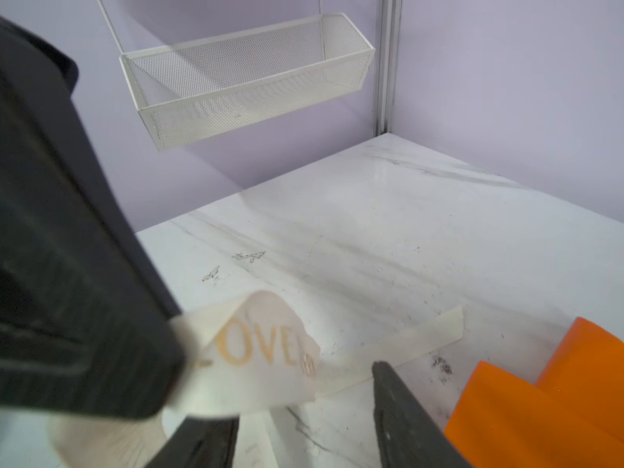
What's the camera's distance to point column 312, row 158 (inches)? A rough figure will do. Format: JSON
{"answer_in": 24}
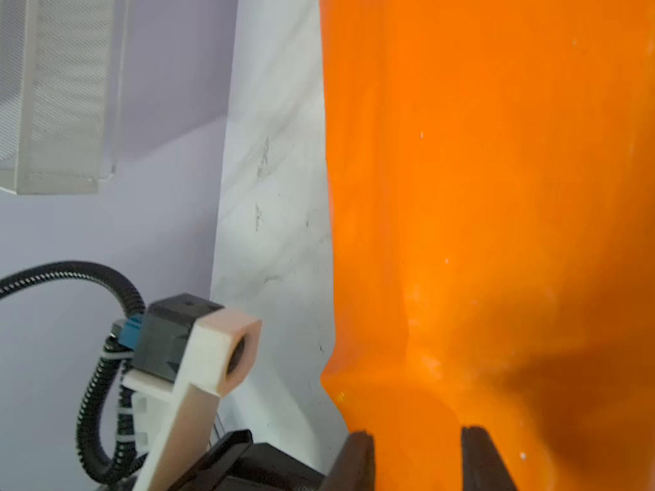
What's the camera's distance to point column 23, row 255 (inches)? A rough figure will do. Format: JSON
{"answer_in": 23}
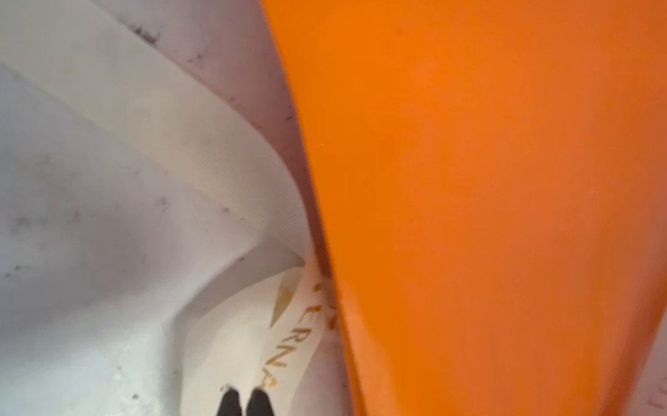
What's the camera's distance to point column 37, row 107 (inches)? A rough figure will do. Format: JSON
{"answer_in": 4}
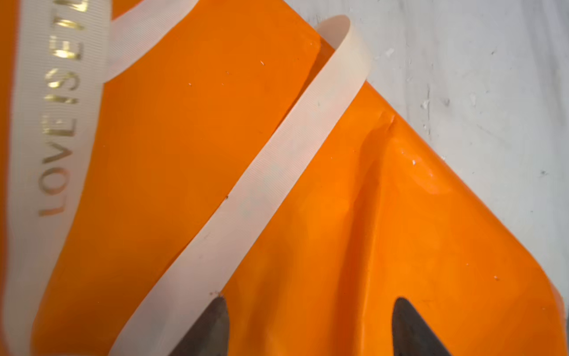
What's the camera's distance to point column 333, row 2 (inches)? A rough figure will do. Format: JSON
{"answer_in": 9}
